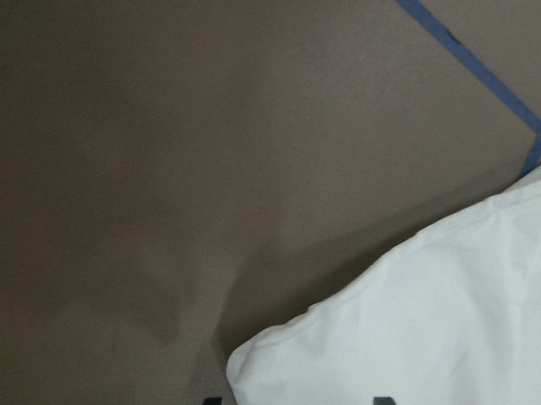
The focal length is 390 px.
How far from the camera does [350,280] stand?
202mm

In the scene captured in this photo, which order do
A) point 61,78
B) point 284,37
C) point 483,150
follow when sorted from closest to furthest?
point 61,78 → point 284,37 → point 483,150

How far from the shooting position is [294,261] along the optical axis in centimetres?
18.9

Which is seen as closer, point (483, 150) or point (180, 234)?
point (180, 234)

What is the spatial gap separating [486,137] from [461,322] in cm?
10.7

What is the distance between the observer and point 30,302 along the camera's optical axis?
0.506ft

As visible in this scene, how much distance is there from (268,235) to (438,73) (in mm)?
124

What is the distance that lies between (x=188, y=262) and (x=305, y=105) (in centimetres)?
9.0

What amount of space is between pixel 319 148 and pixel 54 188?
116 millimetres

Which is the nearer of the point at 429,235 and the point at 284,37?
the point at 284,37

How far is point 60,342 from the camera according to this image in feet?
0.52

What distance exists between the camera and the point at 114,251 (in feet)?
0.53

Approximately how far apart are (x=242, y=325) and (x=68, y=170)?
0.10m

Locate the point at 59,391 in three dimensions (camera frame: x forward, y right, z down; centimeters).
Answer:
(16.0, -8.7, 7.7)

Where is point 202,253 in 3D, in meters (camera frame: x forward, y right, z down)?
(0.173, -0.030, 0.022)

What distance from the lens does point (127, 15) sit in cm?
15.6

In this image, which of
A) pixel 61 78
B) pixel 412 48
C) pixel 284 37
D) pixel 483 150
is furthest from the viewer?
pixel 483 150

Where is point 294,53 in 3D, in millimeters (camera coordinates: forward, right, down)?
(180, 11, -69)

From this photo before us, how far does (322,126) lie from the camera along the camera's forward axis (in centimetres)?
18.8

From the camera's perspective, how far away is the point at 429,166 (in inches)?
8.29

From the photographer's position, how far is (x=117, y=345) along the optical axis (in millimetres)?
166

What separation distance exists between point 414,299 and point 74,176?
0.18m
